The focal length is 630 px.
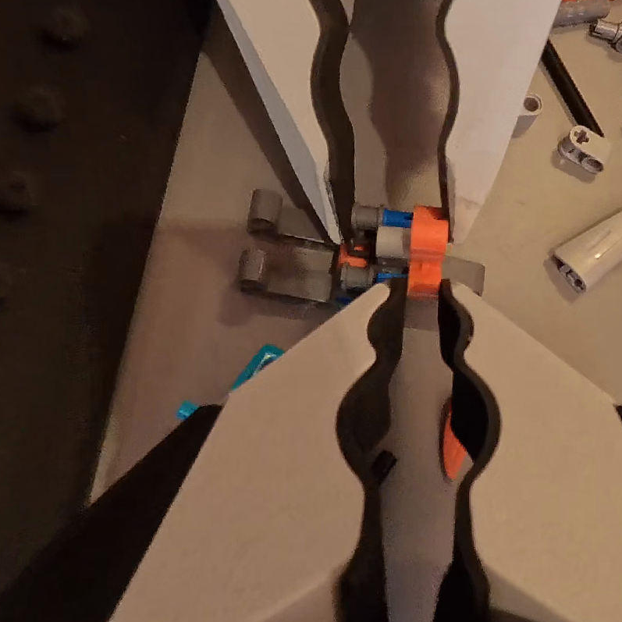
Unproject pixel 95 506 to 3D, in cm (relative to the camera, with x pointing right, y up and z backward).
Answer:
(-2.5, -2.5, -8.2)

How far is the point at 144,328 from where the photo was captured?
0.565 ft

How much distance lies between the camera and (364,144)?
0.187 m

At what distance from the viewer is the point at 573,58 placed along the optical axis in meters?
0.197

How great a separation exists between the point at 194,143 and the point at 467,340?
10.9 centimetres

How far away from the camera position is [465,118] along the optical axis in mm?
130

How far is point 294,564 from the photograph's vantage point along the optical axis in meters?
0.070

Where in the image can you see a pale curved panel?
(614,245)

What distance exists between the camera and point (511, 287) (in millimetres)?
178

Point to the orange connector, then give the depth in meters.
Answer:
[426, 250], 0.147 meters

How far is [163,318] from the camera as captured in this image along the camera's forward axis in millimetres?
173

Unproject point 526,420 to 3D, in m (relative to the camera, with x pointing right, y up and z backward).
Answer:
(0.032, -0.016, -0.087)

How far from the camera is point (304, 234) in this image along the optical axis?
0.176m
